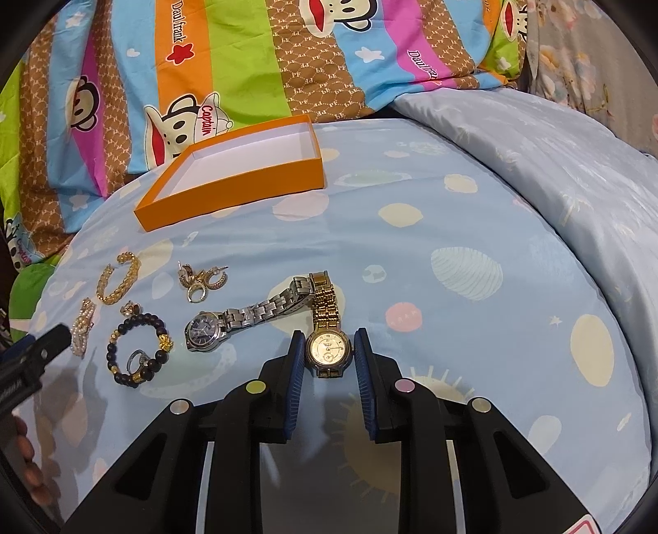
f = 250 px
**Question:** In this photo, does the point at <304, 176> lie less than 0.094m from the point the shot was taken from? True or false?
**Answer:** False

**Question:** So how far away from us is the point at <236, 391> in this picture? Reply in plain English.
**Answer:** Estimated at 0.071m.

**Question:** Estimate the camera's range to the point at <427, 118>. Reply in plain English.
**Answer:** The camera is 0.317m from the point at <427, 118>.

